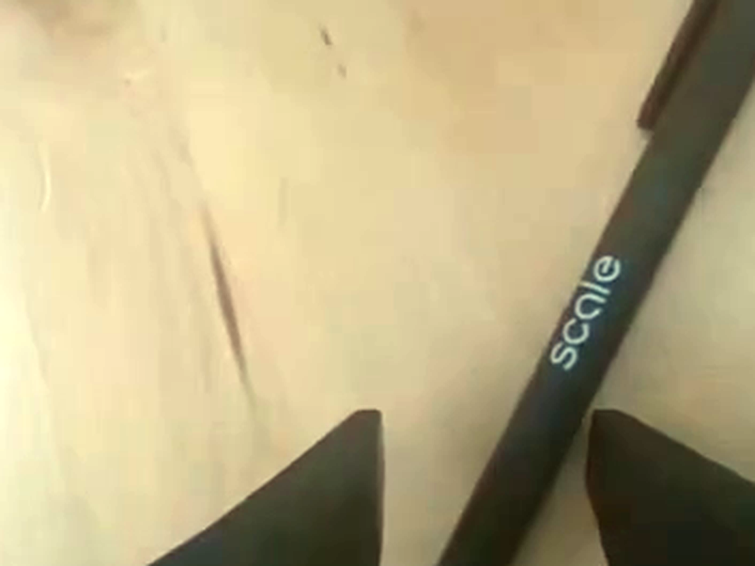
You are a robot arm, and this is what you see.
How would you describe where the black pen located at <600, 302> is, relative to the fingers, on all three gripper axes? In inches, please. That's 0.5in to the right, 1.0in up and 0.2in back.
